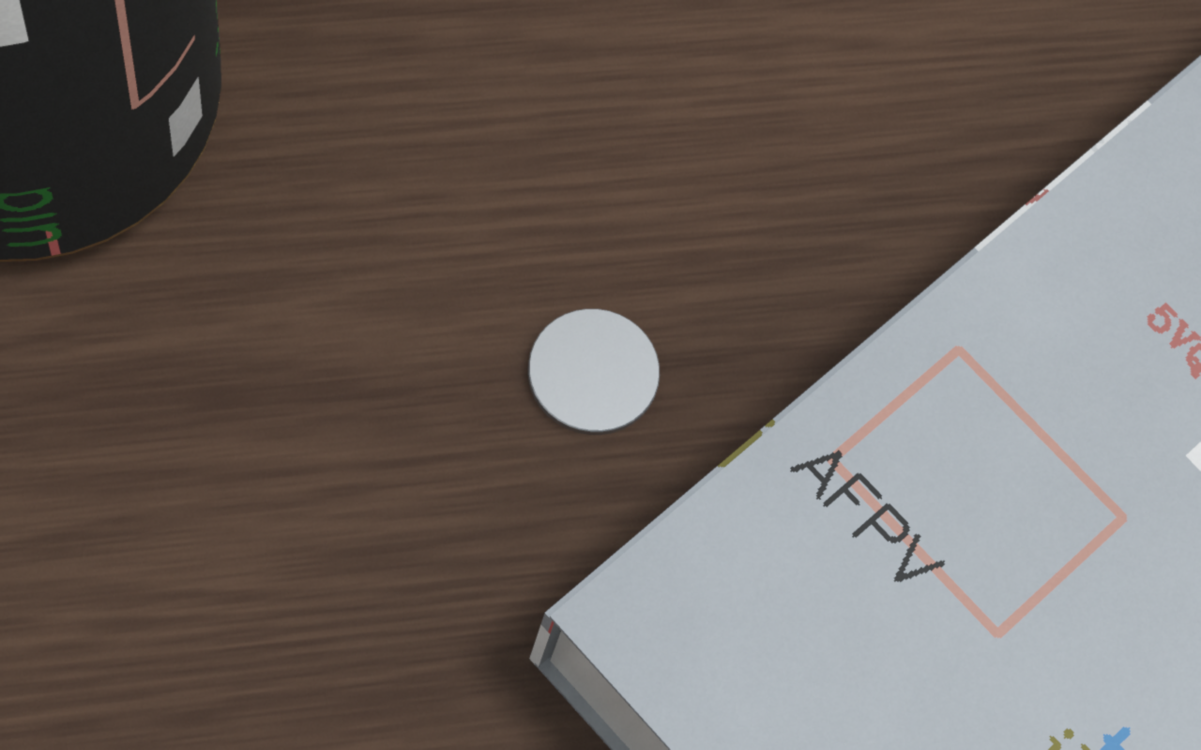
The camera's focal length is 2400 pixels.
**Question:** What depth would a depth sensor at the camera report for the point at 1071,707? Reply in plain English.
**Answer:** Measured from the camera, the point at 1071,707 is 353 mm away.

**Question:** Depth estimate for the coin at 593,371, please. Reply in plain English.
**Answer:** The camera is separated from the coin at 593,371 by 392 mm.

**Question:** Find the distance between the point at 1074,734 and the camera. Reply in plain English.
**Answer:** By my estimate, the point at 1074,734 is 352 mm from the camera.

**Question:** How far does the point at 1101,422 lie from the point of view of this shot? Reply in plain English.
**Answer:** The camera sees the point at 1101,422 at a depth of 370 mm.

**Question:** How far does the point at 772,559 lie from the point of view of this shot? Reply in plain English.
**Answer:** The estimated depth of the point at 772,559 from the camera is 356 mm.

